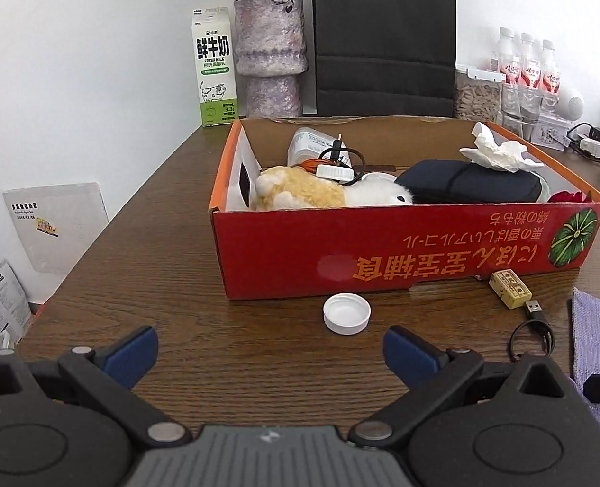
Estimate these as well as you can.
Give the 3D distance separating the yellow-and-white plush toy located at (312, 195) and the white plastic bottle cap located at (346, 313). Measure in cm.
~8.6 cm
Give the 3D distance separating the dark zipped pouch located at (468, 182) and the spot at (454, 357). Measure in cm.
~22.4 cm
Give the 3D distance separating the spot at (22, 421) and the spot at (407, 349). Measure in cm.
~11.5 cm
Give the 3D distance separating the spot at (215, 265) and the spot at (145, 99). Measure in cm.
~62.6 cm
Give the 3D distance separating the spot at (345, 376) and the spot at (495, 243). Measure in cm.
~14.3 cm
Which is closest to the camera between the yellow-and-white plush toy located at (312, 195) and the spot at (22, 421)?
The spot at (22, 421)
